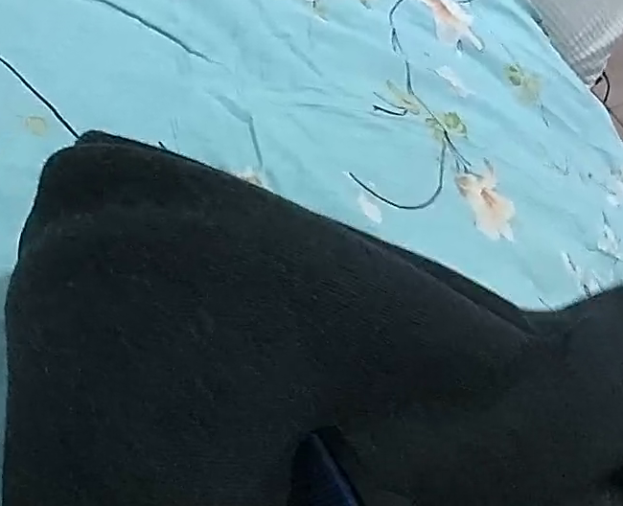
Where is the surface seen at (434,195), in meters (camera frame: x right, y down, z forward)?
(0.068, -0.031, 0.316)

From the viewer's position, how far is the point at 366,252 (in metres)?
0.140

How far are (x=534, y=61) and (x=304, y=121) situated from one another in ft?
1.428

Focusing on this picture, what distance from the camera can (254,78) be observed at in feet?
0.917

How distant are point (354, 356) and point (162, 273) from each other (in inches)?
1.82

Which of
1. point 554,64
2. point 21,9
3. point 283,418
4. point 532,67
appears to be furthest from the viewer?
point 554,64

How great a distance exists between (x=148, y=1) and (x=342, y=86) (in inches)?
4.61

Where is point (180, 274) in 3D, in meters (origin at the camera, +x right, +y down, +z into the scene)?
(-0.026, 0.004, 0.116)

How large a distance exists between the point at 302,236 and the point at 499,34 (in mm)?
534

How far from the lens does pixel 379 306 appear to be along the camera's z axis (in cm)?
13.6

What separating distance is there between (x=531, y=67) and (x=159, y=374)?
0.595 metres

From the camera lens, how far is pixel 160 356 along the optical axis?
0.110 meters

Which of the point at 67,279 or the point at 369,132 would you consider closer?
the point at 67,279

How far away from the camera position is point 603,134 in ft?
2.408

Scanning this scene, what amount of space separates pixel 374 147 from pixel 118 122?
14.7 centimetres

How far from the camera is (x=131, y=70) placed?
0.720ft

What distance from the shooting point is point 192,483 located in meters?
0.104

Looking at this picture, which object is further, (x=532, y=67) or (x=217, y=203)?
(x=532, y=67)

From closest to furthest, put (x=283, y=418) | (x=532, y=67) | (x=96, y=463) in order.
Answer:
(x=96, y=463)
(x=283, y=418)
(x=532, y=67)

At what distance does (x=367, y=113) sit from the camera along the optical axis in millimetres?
320

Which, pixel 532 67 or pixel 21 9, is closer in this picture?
pixel 21 9

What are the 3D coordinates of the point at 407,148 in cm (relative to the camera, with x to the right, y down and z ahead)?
(5.6, -5.7, 32.5)

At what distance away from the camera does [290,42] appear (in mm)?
320
